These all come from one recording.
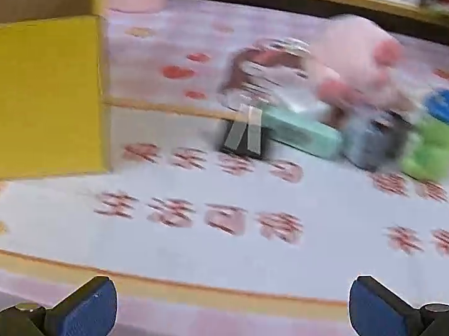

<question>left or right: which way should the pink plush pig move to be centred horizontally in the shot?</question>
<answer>left</answer>
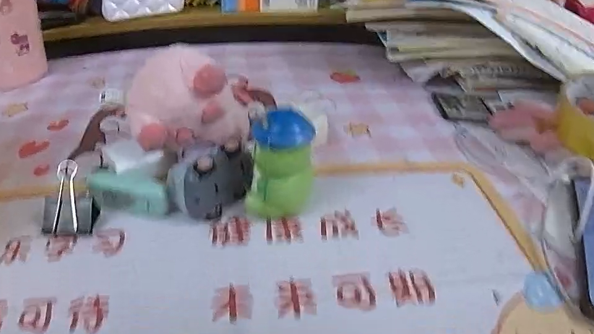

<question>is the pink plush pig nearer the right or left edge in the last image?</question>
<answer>left</answer>
